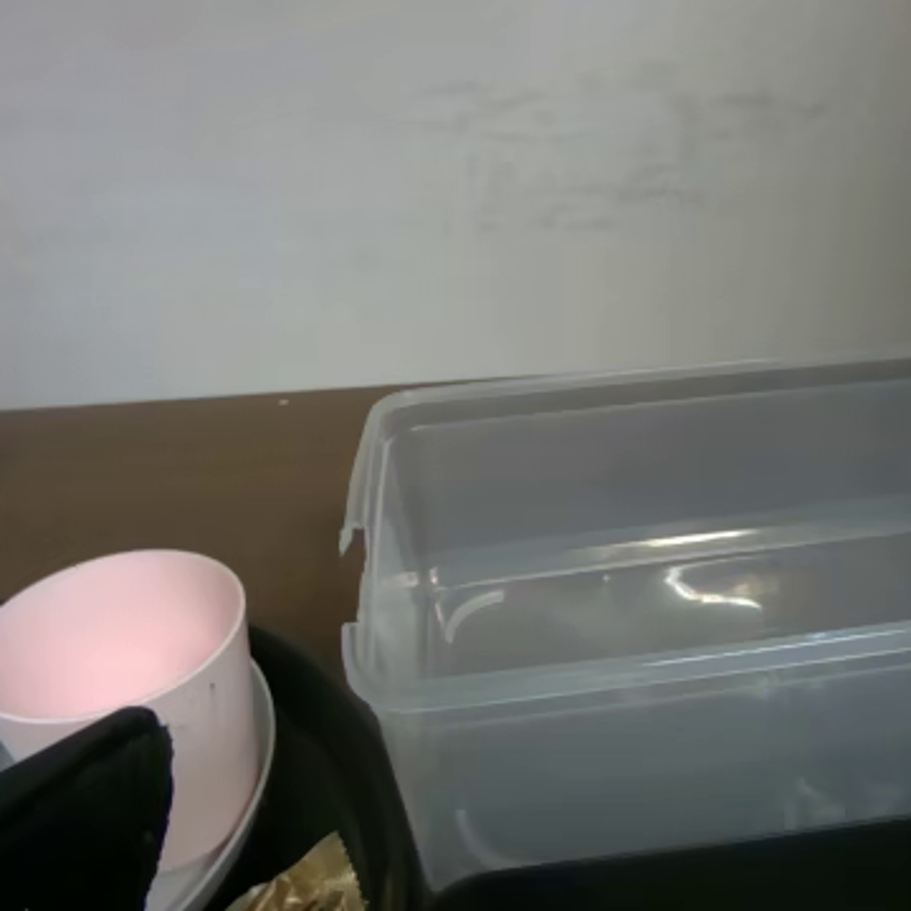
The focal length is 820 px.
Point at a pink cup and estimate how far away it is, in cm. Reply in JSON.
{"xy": [120, 633], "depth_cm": 27.6}
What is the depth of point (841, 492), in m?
0.415
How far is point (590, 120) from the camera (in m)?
0.554
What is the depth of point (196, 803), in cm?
25.4
